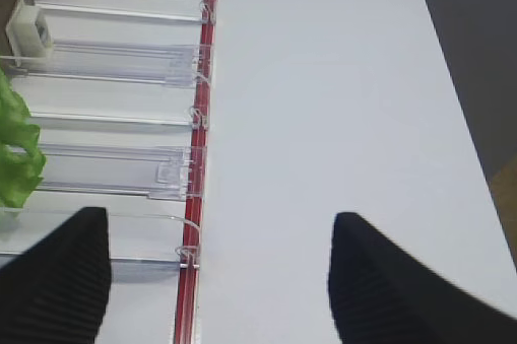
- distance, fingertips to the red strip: 18.1 cm
